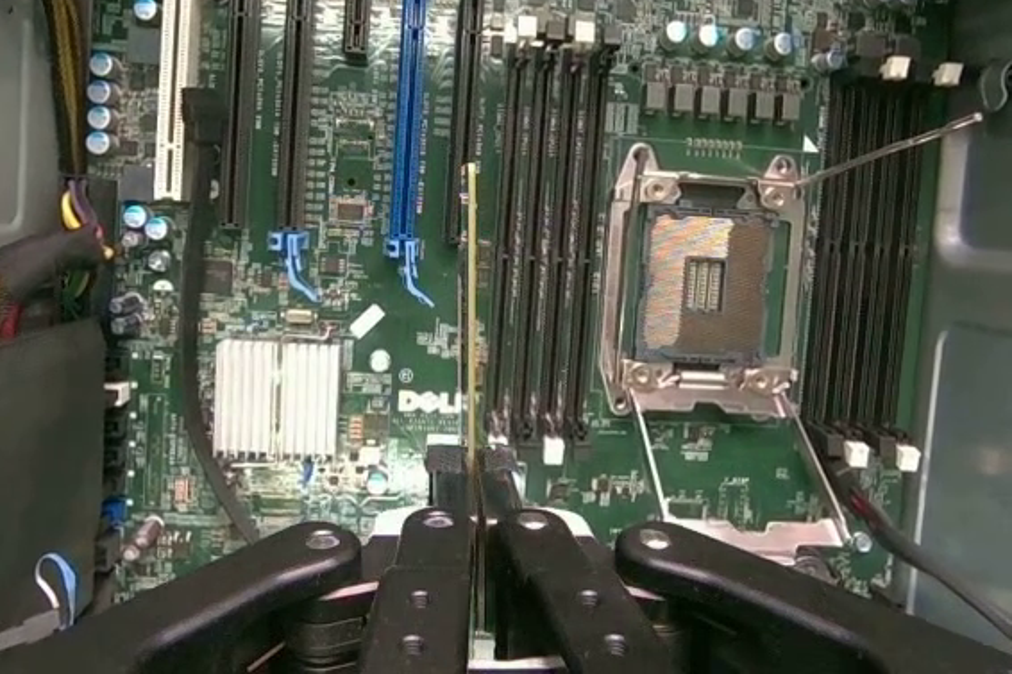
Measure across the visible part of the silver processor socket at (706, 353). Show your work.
True size ≈ 7.7 cm
Edge pixels: (601, 367), (794, 342)
Size in the image = √((794 - 601)² + (367 - 342)²) = 195 px
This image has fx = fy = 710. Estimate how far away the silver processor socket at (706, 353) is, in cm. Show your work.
Distance from the camera = focal length · true size / size in the image = 710 · 7.7 / 195 = 28.0 cm
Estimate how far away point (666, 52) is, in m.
0.26
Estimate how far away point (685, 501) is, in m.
0.27
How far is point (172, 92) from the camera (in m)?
0.24
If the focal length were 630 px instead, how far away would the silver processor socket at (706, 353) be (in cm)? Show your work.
Distance from the camera = focal length · true size / size in the image = 630 · 7.7 / 195 = 24.9 cm
